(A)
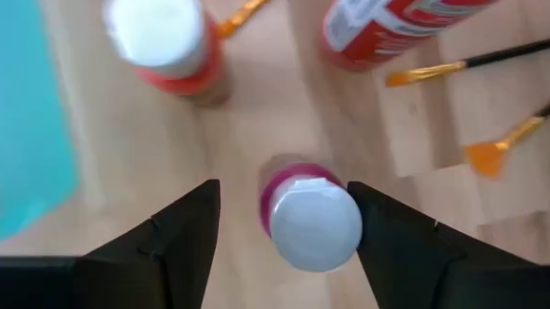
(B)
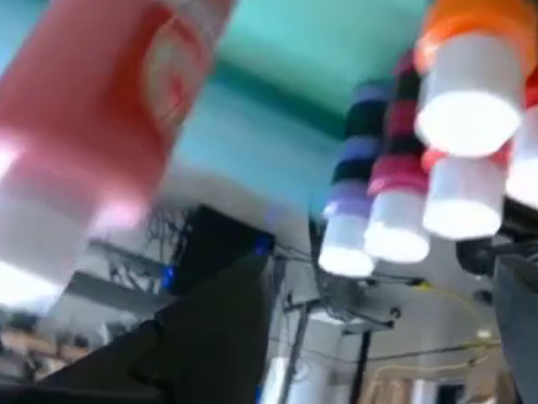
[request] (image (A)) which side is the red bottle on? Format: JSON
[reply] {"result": "right"}
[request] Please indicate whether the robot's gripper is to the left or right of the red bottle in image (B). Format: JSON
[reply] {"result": "right"}
